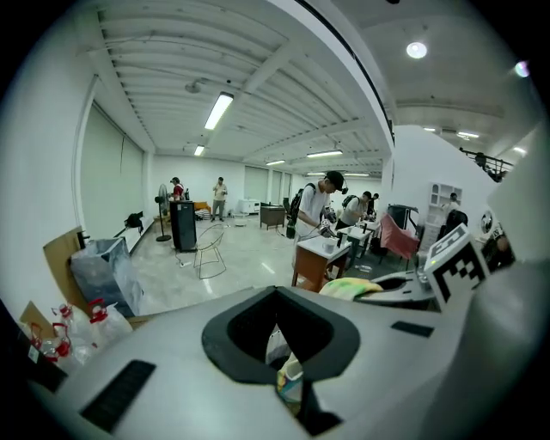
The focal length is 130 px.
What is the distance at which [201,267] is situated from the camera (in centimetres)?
205.1

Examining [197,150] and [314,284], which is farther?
[197,150]

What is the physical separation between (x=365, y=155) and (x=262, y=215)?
418.0 cm

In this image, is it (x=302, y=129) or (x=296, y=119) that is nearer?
(x=296, y=119)

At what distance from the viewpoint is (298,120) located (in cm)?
237.0

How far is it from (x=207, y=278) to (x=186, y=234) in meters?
1.18

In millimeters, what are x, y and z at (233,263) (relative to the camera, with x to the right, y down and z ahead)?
(-762, 733, 2317)

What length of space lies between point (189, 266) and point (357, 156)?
18.329 ft

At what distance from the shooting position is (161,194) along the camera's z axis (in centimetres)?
270.6

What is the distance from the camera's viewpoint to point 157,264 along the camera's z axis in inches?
74.29

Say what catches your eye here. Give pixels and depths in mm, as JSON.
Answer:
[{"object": "white tabletop", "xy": [320, 248], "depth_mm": 1287}]

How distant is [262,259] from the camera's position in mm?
2537

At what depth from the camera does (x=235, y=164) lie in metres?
5.55

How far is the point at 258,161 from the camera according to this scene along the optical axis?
5.47 metres

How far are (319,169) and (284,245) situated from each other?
3.97 m

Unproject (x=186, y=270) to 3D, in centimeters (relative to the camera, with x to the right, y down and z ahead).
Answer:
(-148.6, 78.6, 190.8)

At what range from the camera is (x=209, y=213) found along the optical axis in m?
5.38

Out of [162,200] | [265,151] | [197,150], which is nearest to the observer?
[162,200]
